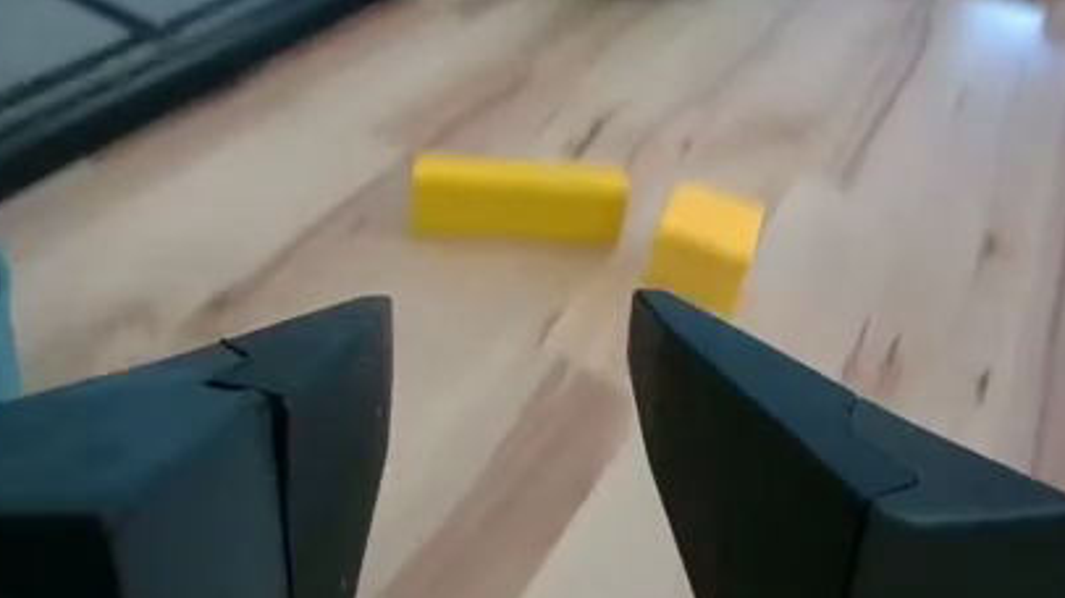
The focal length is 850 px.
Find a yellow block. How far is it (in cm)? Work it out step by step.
Location: (478, 198)
Opposite edges: (411, 194), (626, 206)
Apparent size = sqrt((626 - 411)^2 + (206 - 194)^2) = 215 px
True size: about 7.5 cm
Distance from the camera = focal length * true size / apparent size = 850 * 7.5 / 215 = 29.7 cm
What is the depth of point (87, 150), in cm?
33.5
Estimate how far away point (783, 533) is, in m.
0.068
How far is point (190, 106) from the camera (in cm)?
36.7
